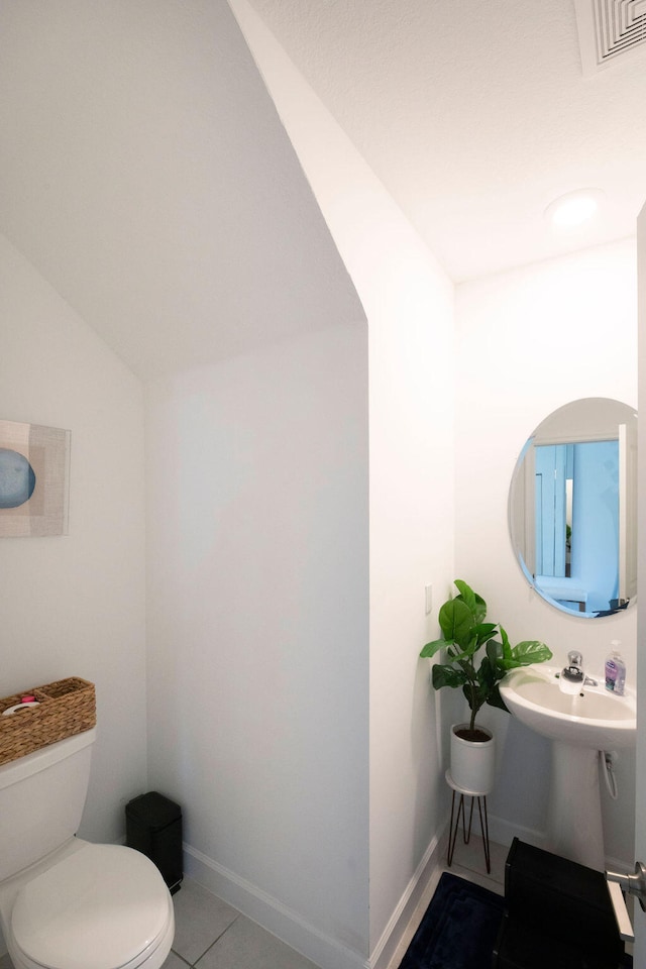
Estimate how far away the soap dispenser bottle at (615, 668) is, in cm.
170.5
